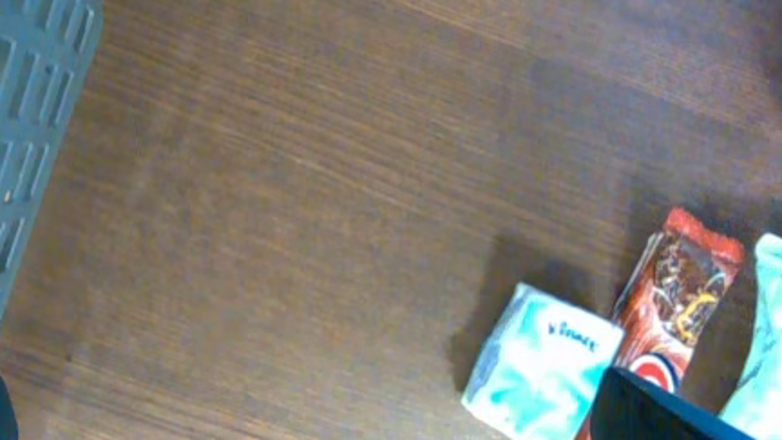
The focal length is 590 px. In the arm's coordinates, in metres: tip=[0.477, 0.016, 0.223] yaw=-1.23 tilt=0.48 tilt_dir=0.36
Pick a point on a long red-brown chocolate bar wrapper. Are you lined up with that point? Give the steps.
Long red-brown chocolate bar wrapper: pixel (690, 265)
Going straight down, the gripper lands at: (310, 266)
Error right in the image ≈ 0.194 m
Error up in the image ≈ 0.005 m
Image right, in the arm's axes = (cos(yaw), sin(yaw)) = (cos(-1.23), sin(-1.23)) = (0.334, -0.942)
Image up, in the arm's axes = (-sin(yaw), cos(yaw)) = (0.942, 0.334)
Move = error right * image right + error up * image up = 0.194 * (0.334, -0.942) + 0.005 * (0.942, 0.334) = (0.070, -0.181) m
Target = tip + move = (0.477, 0.016) + (0.070, -0.181) = (0.547, -0.165) m
Length of the move = sqrt(0.070^2 + (-0.181)^2) = 0.194 m
Lined up (within 0.02 m)? 0.194 >= 0.02, so no
